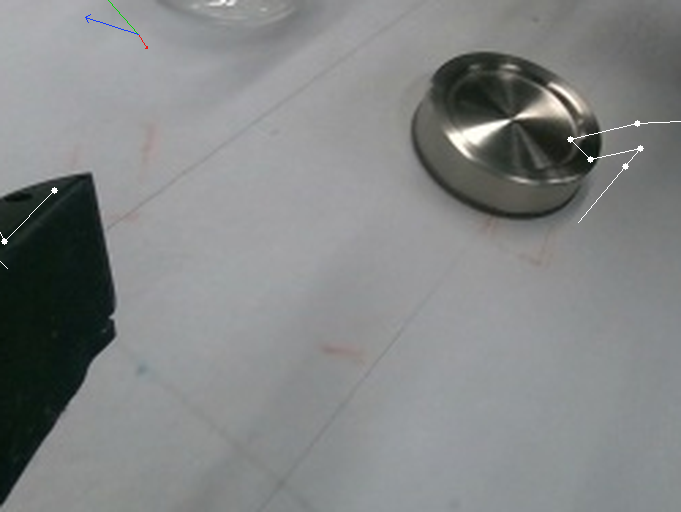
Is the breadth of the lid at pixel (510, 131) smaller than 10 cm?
Yes.
